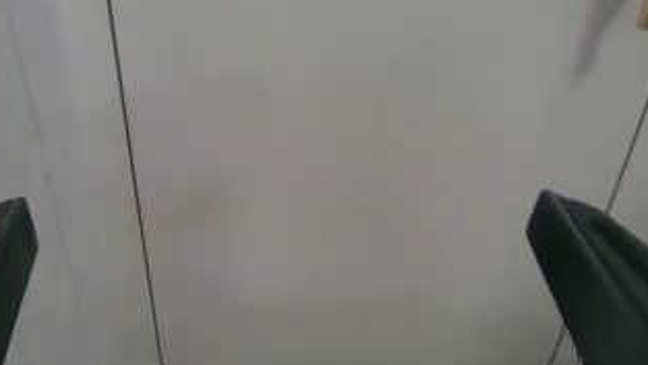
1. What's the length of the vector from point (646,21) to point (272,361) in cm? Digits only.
41.7
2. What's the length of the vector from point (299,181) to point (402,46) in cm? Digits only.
12.8
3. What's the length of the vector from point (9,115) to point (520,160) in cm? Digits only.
39.1
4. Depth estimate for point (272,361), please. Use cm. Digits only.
64.7
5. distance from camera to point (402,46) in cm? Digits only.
48.7
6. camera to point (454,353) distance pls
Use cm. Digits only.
68.0
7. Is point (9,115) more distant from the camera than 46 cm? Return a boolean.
False
